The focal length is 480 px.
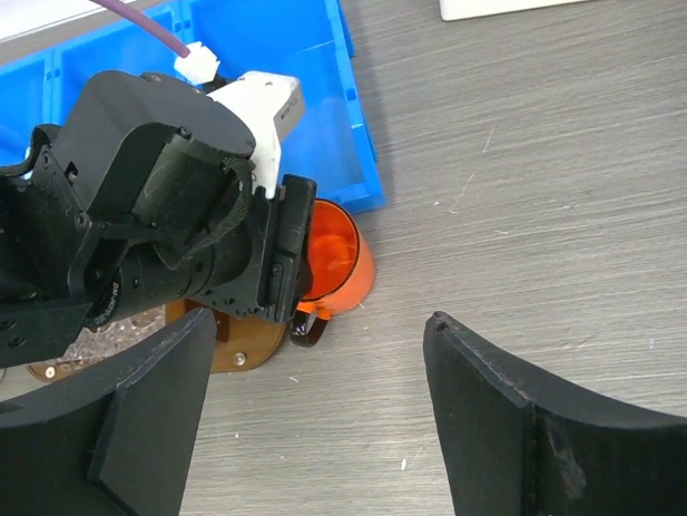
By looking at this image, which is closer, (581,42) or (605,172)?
(605,172)

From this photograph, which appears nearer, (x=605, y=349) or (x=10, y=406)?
(x=10, y=406)

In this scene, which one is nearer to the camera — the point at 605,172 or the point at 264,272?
the point at 264,272

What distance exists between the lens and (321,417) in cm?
44.0

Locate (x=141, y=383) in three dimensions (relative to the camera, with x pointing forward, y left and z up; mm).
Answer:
(92, 39, -25)

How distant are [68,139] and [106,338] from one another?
0.883ft

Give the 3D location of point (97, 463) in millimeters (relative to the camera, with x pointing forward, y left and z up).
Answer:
(74, 39, -33)

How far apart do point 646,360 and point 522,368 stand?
36.8cm

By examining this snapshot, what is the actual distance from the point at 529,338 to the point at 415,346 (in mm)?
97

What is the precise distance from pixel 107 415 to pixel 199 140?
0.127 meters

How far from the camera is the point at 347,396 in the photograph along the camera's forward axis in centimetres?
44.0

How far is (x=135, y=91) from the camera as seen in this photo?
175 millimetres

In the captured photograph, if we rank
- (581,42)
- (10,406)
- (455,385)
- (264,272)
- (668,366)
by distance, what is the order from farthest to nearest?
(581,42), (668,366), (264,272), (455,385), (10,406)

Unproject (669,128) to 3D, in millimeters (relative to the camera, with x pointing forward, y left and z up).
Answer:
(441, -292, 116)

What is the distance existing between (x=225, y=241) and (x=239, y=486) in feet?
0.916

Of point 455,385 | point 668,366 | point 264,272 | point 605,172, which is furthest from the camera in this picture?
point 605,172

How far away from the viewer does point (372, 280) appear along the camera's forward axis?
45.1cm

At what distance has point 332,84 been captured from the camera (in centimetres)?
53.3

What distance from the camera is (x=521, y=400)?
0.265 feet

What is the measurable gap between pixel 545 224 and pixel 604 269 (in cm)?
6.2

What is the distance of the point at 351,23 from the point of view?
551 mm

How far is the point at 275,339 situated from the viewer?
0.442 metres

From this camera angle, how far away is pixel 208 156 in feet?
0.617
